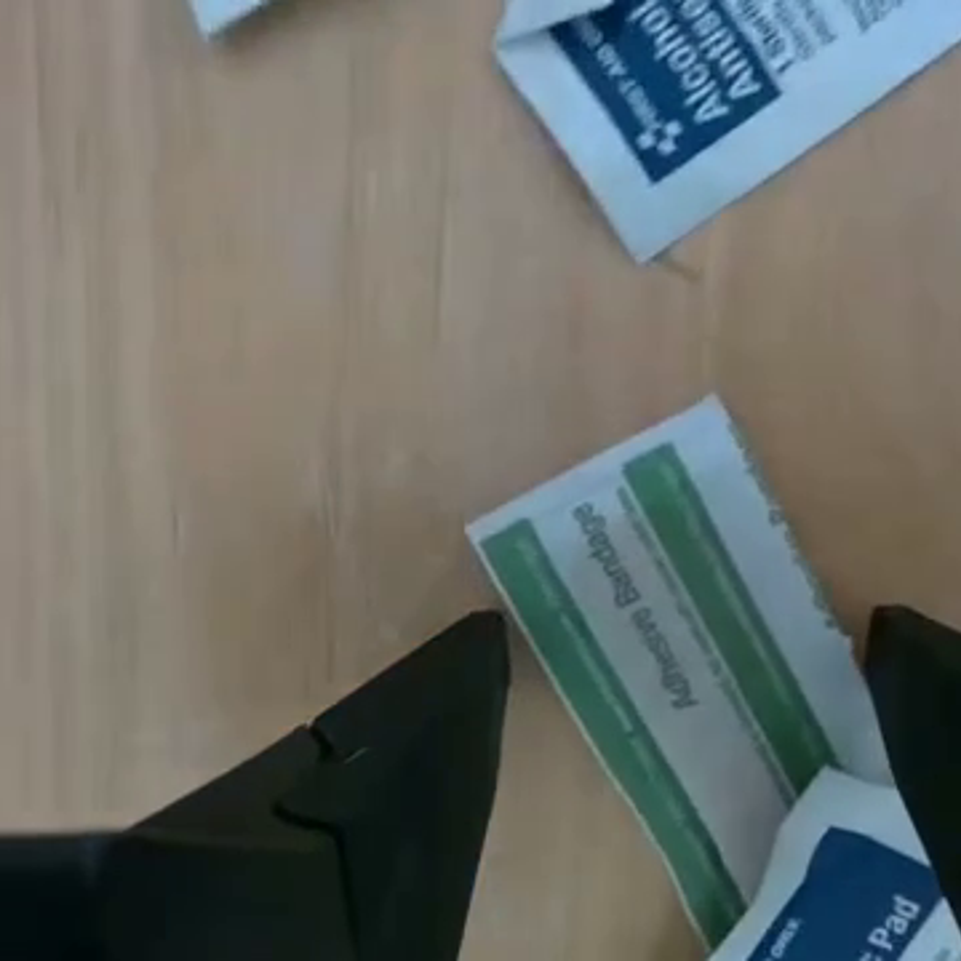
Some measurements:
Query: Operator here: in the gripper camera, should I jog up or down to aim at the blue-printed packet @ 684,92?
Result: up
Query: please estimate depth for the blue-printed packet @ 684,92
Use mm.
Result: about 92 mm
